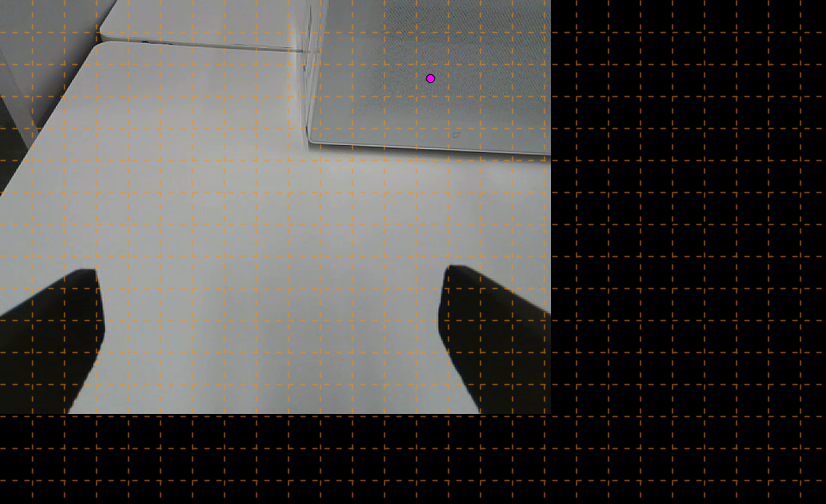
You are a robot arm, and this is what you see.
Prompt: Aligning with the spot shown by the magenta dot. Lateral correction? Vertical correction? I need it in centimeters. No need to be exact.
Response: Right 17 centimetres and up 2 centimetres

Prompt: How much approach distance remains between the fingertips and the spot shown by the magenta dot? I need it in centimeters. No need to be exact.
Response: About 35 centimetres

